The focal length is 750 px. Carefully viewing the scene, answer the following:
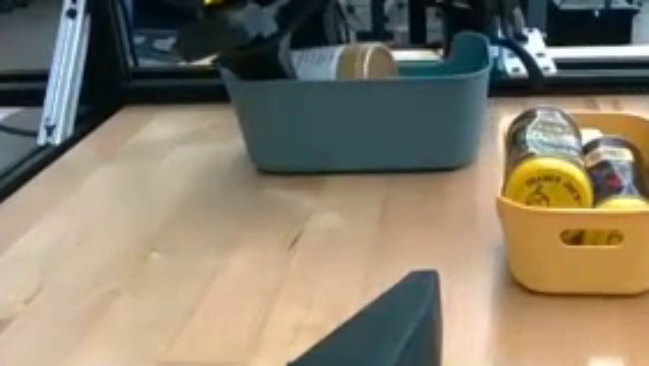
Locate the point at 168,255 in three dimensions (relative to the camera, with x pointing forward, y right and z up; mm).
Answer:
(510, -95, -46)

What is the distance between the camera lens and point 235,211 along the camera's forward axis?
55.6 centimetres

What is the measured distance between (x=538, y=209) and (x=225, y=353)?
177 mm

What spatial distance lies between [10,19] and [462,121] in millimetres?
3743

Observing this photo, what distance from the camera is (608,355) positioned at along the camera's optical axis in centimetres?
35.5

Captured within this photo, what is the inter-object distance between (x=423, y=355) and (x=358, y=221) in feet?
1.430

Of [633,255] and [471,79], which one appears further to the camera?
[471,79]

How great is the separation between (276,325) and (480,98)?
0.253 metres

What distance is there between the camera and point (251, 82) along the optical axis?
0.580 m

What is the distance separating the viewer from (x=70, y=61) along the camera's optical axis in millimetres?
752

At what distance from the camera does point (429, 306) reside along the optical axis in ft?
0.299

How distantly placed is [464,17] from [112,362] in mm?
459

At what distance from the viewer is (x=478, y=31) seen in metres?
0.709

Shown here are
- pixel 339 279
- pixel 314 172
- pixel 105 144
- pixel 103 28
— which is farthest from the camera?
pixel 103 28

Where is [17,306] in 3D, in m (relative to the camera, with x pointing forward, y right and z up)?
(0.473, -0.169, -0.070)

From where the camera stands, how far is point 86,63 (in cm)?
78.3

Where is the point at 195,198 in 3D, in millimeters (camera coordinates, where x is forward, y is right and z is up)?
(583, -90, -11)

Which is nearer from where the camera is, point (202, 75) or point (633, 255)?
point (633, 255)

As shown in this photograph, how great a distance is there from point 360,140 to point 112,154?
0.226m

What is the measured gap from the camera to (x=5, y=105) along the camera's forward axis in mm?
821

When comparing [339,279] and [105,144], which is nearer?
[339,279]

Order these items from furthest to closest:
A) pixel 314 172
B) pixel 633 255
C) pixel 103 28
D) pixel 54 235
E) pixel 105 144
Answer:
pixel 103 28 → pixel 105 144 → pixel 314 172 → pixel 54 235 → pixel 633 255

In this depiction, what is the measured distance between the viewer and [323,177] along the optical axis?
59.6 cm
